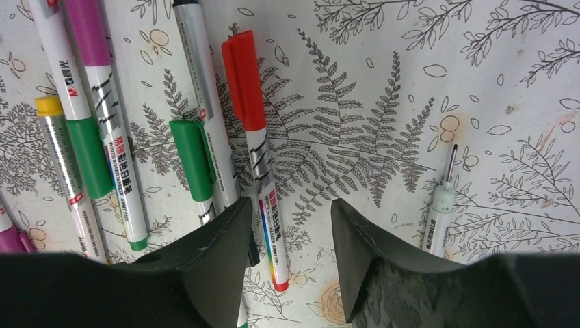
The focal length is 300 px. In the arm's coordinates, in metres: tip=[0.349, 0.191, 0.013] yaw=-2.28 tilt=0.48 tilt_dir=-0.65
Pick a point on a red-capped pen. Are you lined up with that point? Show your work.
Red-capped pen: at (262, 185)
Going straight down, the gripper lands at: (292, 193)
Offset right in the image: about -0.014 m
Offset up in the image: about 0.010 m
Image right, in the arm's axes = (cos(yaw), sin(yaw)) = (cos(-2.28), sin(-2.28)) = (-0.651, -0.759)
Image up, in the arm's axes = (-sin(yaw), cos(yaw)) = (0.759, -0.651)
Move = offset right * image right + offset up * image up = -0.014 * (-0.651, -0.759) + 0.010 * (0.759, -0.651) = (0.017, 0.004) m
New position = tip + move = (0.349, 0.191) + (0.017, 0.004) = (0.366, 0.195) m
Length of the move = sqrt(0.017^2 + 0.004^2) = 0.017 m
Lined up (within 0.02 m)? 0.017 < 0.02, so yes
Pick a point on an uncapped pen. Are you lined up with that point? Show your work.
Uncapped pen: at (438, 219)
Going straight down, the gripper lands at: (292, 193)
Offset right in the image: about 0.075 m
Offset up in the image: about -0.009 m
Image right, in the arm's axes = (cos(yaw), sin(yaw)) = (cos(-2.28), sin(-2.28)) = (-0.651, -0.759)
Image up, in the arm's axes = (-sin(yaw), cos(yaw)) = (0.759, -0.651)
Move = offset right * image right + offset up * image up = 0.075 * (-0.651, -0.759) + (-0.009) * (0.759, -0.651) = (-0.056, -0.051) m
New position = tip + move = (0.349, 0.191) + (-0.056, -0.051) = (0.293, 0.140) m
Length of the move = sqrt((-0.056)^2 + (-0.051)^2) = 0.076 m
Lined up (within 0.02 m)? 0.076 >= 0.02, so no
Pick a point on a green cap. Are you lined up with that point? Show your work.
Green cap: at (193, 157)
Going straight down, the gripper lands at: (292, 193)
Offset right in the image: about -0.048 m
Offset up in the image: about 0.025 m
Image right, in the arm's axes = (cos(yaw), sin(yaw)) = (cos(-2.28), sin(-2.28)) = (-0.651, -0.759)
Image up, in the arm's axes = (-sin(yaw), cos(yaw)) = (0.759, -0.651)
Move = offset right * image right + offset up * image up = -0.048 * (-0.651, -0.759) + 0.025 * (0.759, -0.651) = (0.050, 0.020) m
New position = tip + move = (0.349, 0.191) + (0.050, 0.020) = (0.399, 0.211) m
Length of the move = sqrt(0.050^2 + 0.020^2) = 0.054 m
Lined up (within 0.02 m)? 0.054 >= 0.02, so no
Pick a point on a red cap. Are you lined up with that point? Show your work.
Red cap: at (243, 78)
Going straight down, the gripper lands at: (292, 193)
Offset right in the image: about -0.019 m
Offset up in the image: about 0.061 m
Image right, in the arm's axes = (cos(yaw), sin(yaw)) = (cos(-2.28), sin(-2.28)) = (-0.651, -0.759)
Image up, in the arm's axes = (-sin(yaw), cos(yaw)) = (0.759, -0.651)
Move = offset right * image right + offset up * image up = -0.019 * (-0.651, -0.759) + 0.061 * (0.759, -0.651) = (0.059, -0.025) m
New position = tip + move = (0.349, 0.191) + (0.059, -0.025) = (0.408, 0.166) m
Length of the move = sqrt(0.059^2 + (-0.025)^2) = 0.064 m
Lined up (within 0.02 m)? 0.064 >= 0.02, so no
